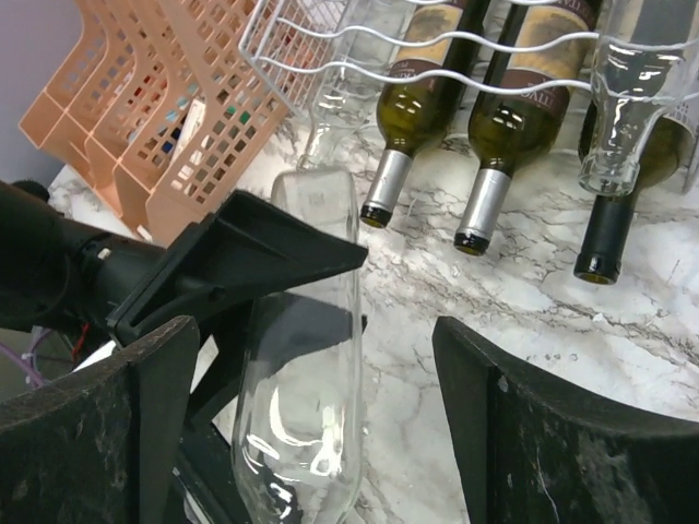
closer to TCP (the white wine rack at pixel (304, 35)/the wine bottle at pixel (667, 150)): the wine bottle
